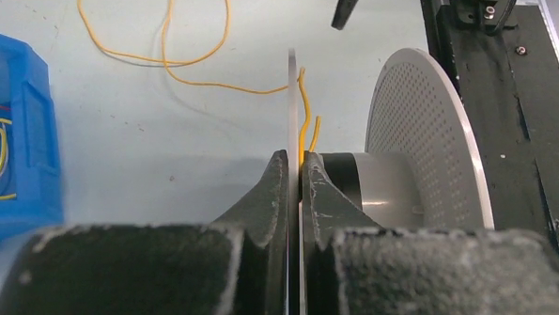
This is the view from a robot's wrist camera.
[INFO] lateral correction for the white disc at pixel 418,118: right: 6 centimeters
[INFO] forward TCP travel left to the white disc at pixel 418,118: 3 centimeters
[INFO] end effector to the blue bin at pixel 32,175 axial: 5 centimeters
